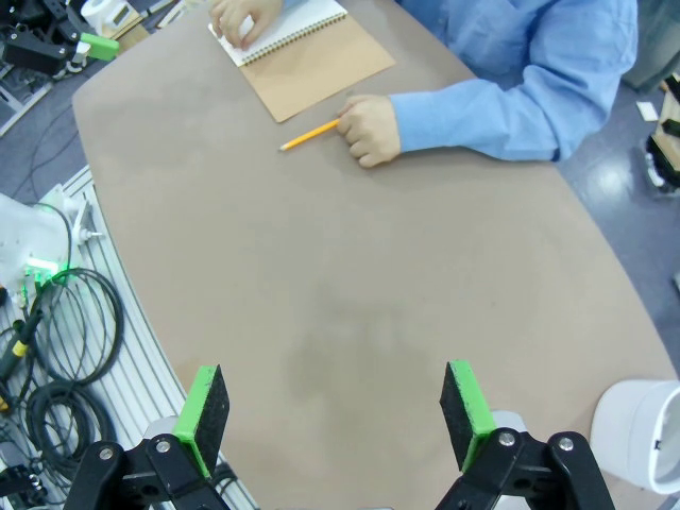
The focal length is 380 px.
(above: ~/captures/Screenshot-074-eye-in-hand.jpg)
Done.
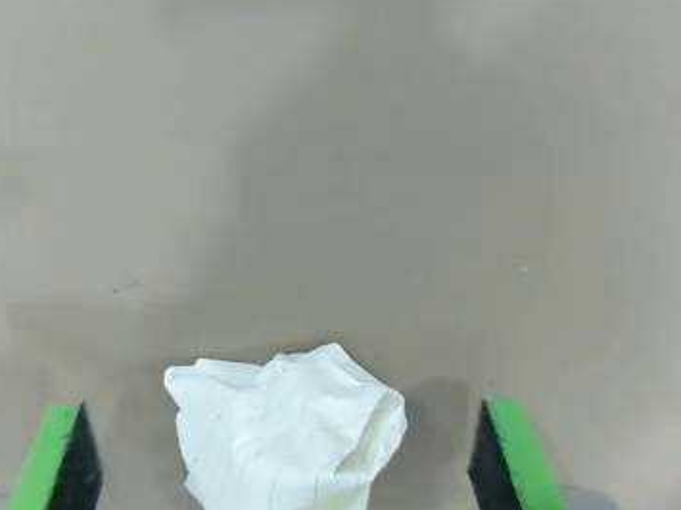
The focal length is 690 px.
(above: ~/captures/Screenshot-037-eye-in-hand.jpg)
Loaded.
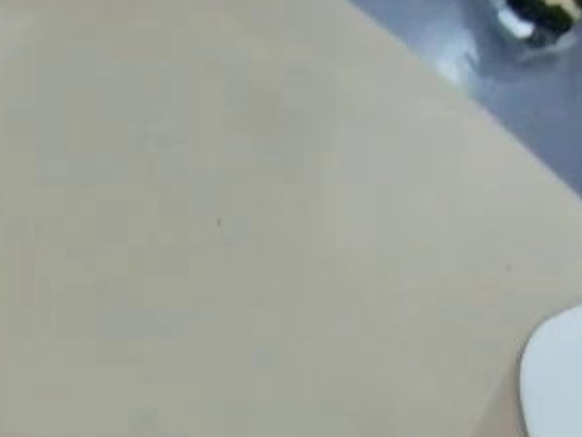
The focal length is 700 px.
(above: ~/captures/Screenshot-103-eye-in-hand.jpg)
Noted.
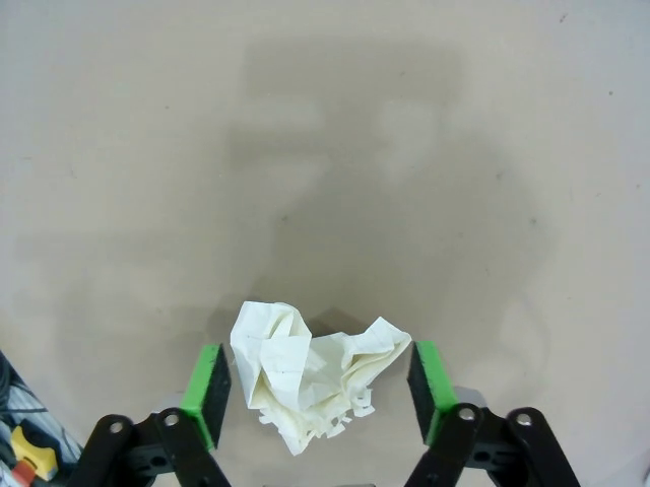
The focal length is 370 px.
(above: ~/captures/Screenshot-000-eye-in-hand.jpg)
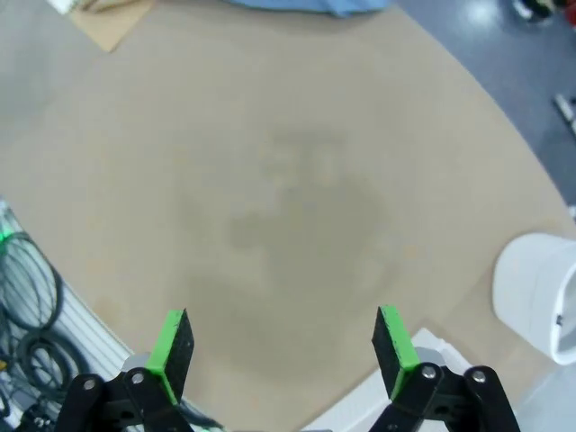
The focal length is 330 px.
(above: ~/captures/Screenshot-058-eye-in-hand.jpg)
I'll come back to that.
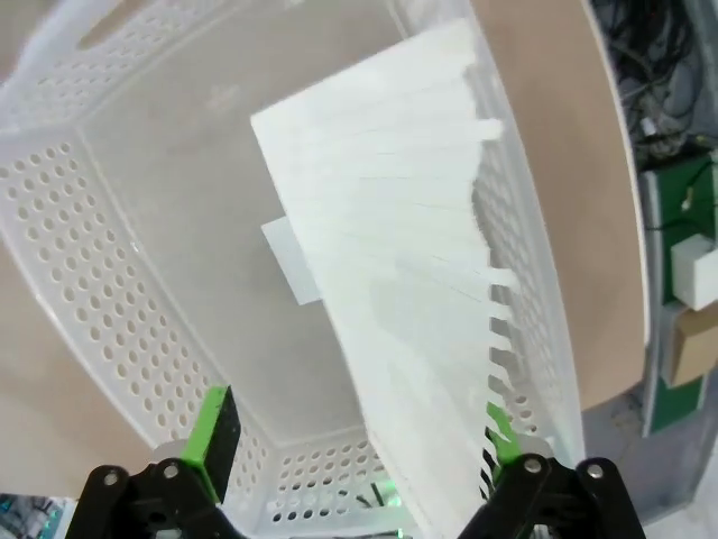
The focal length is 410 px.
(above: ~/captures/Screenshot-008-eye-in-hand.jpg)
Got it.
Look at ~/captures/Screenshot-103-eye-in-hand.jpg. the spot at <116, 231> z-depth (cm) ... 39.2
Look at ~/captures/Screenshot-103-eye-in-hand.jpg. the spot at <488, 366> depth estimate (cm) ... 43.0
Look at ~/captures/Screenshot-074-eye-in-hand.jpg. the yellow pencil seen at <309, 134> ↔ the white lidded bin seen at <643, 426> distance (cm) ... 55.8
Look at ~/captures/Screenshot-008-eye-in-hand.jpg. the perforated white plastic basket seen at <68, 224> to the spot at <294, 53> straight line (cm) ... 14.4
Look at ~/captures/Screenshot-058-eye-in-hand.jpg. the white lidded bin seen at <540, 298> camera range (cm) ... 27.1
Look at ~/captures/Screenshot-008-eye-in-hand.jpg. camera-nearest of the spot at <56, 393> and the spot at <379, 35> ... spot at <379, 35>
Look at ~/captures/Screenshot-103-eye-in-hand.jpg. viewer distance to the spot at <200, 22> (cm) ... 46.4
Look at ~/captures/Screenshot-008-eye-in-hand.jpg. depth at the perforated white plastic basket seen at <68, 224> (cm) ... 17.4
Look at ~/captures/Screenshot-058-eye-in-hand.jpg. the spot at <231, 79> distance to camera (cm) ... 36.0
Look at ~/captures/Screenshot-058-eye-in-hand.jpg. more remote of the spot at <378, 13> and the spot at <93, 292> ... spot at <93, 292>
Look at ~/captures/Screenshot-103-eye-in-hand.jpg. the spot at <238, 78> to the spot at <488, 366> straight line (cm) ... 24.4
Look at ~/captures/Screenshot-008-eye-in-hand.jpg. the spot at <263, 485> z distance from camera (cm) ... 25.3
